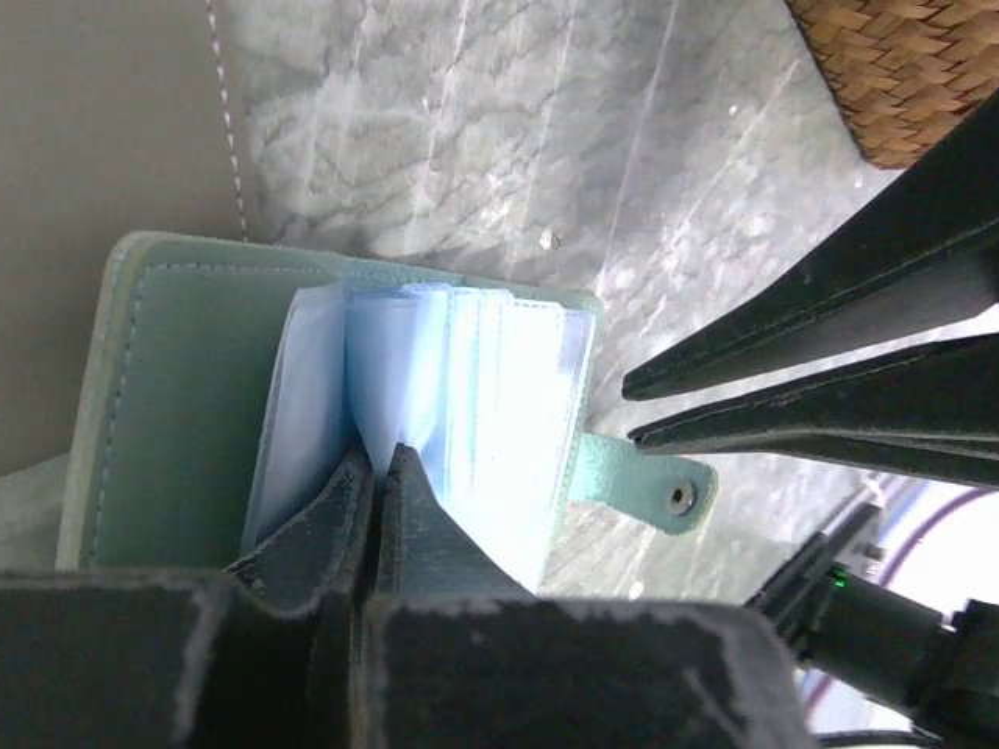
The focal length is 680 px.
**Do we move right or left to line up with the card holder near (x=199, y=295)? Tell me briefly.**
Left!

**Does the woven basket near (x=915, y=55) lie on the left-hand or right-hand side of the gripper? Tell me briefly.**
Right, no doubt.

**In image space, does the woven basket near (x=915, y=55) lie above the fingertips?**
Yes.

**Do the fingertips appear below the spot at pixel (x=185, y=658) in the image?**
No.

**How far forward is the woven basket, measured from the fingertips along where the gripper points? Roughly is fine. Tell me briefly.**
That'd be 15 cm.

